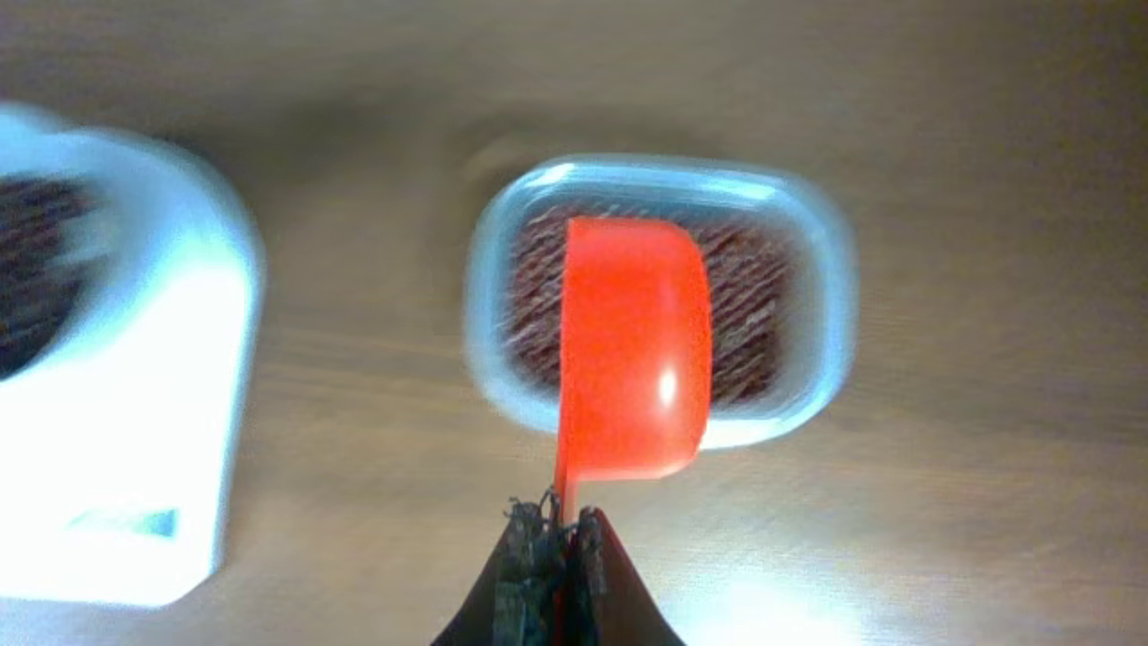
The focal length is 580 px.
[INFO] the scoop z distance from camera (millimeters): 108
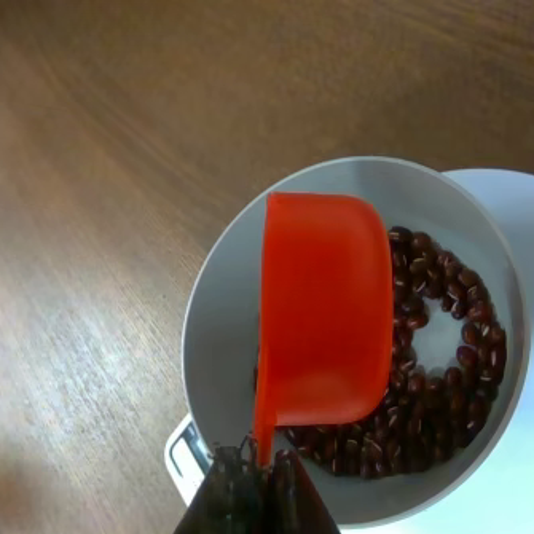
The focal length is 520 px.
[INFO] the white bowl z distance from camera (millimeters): 186
